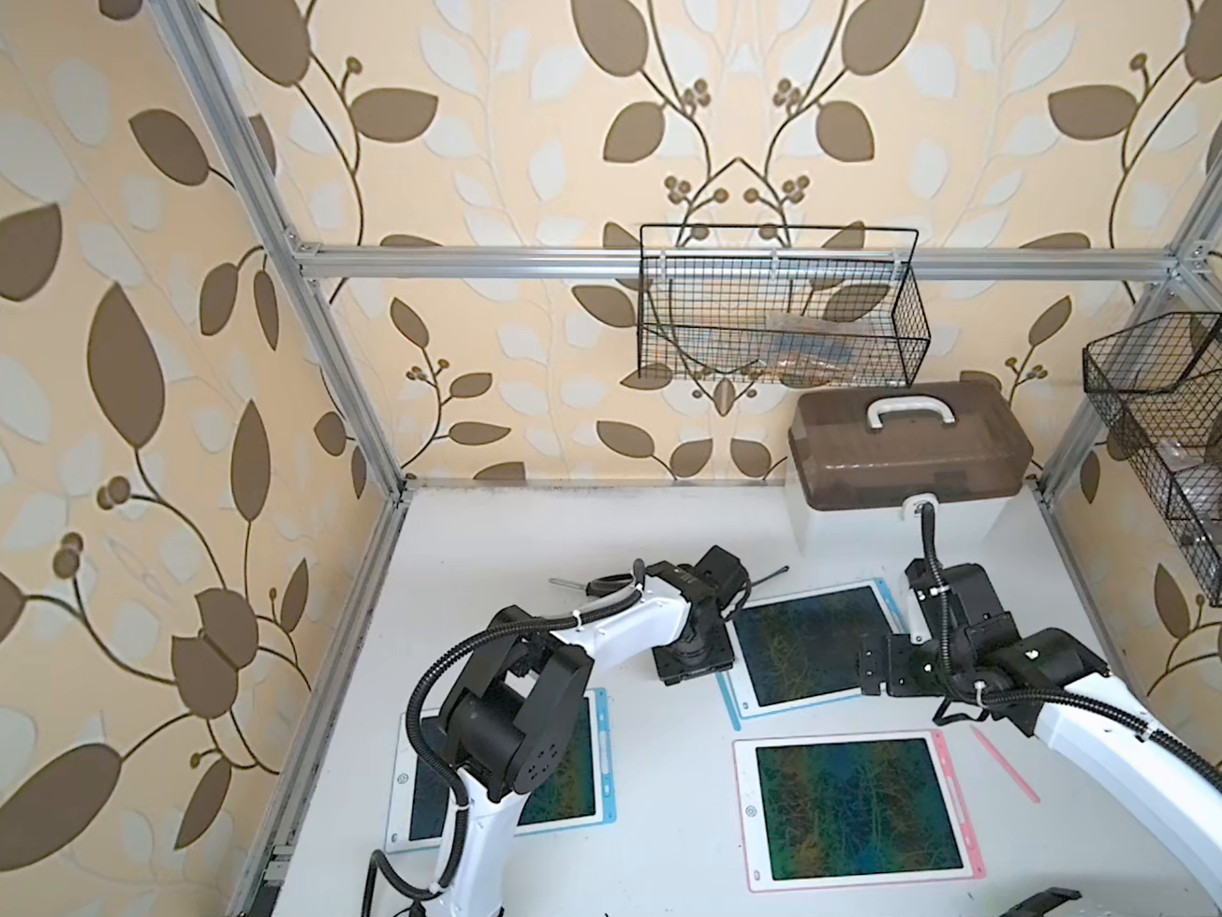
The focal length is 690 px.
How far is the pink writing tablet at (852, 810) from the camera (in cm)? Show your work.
Real span ≈ 29.1 cm
Edges: (737, 817), (967, 804)
Apparent span = sqrt((967 - 737)^2 + (817 - 804)^2) = 230 px
Depth = focal length * real span / apparent span = 690 * 29.1 / 230 = 87.3 cm
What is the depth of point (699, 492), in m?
1.23
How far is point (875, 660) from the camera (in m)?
0.75
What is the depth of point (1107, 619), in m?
1.11
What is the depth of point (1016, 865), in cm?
83.4
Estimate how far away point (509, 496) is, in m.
1.22
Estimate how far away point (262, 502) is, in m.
0.91
